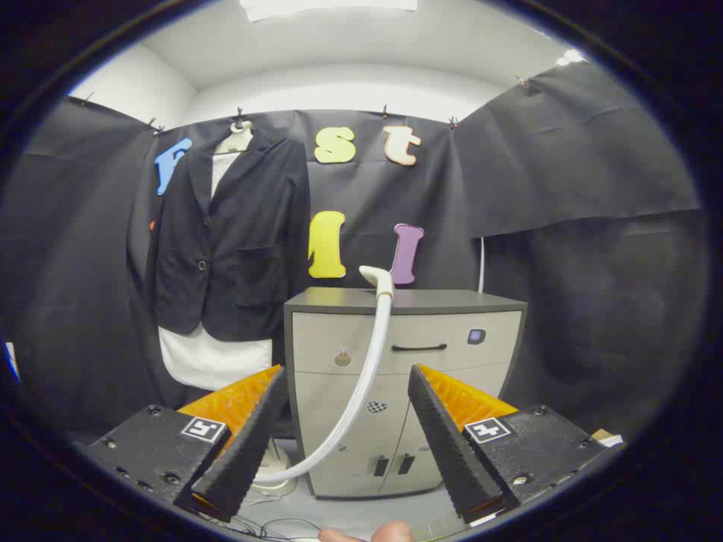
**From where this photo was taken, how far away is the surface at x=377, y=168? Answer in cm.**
103.7 centimeters

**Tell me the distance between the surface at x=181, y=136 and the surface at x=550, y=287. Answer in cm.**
195.3 centimeters

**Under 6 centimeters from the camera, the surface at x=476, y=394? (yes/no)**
no

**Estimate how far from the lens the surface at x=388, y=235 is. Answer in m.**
1.063 meters

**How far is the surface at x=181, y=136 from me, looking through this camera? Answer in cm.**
89.9 centimeters

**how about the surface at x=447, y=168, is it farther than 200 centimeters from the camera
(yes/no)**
no

